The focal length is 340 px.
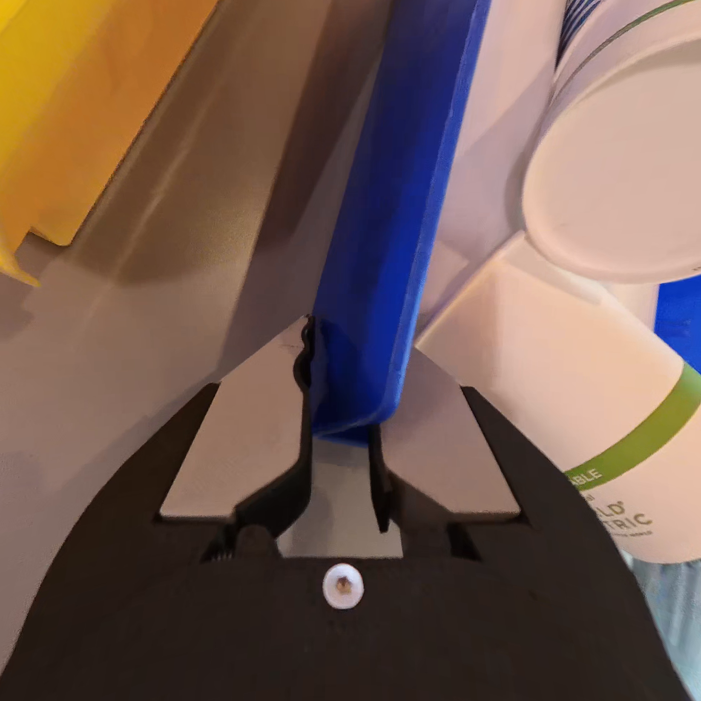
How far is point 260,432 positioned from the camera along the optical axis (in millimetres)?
79

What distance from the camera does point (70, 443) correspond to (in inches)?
5.00

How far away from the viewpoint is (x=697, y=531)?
0.115 metres

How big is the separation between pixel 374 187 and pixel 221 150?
0.267 feet

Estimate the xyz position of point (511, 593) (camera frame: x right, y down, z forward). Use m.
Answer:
(0.023, 0.035, 0.050)

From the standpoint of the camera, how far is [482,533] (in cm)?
6.1

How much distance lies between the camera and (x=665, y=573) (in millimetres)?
1974

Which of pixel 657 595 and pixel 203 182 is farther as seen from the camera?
pixel 657 595

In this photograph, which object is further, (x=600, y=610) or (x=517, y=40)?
(x=517, y=40)

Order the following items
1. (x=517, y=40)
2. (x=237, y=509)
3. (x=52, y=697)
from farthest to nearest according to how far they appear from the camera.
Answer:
(x=517, y=40) → (x=237, y=509) → (x=52, y=697)

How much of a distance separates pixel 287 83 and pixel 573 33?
12.3 cm

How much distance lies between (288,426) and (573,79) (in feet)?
0.407

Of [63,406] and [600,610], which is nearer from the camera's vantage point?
[600,610]

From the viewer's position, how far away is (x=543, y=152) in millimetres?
97

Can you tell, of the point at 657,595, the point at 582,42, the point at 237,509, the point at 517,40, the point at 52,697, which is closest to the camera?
the point at 52,697

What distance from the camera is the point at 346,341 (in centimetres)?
10.6

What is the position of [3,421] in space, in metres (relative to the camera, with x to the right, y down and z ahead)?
(-0.123, 0.025, 0.118)

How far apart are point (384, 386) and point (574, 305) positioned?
7.6 centimetres

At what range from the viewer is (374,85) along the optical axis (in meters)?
0.185

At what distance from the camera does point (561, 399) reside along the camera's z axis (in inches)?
4.49

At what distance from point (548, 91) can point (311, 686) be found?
0.565 feet

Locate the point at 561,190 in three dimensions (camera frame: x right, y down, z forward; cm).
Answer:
(5.9, -4.5, 9.9)

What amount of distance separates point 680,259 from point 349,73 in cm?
18.1
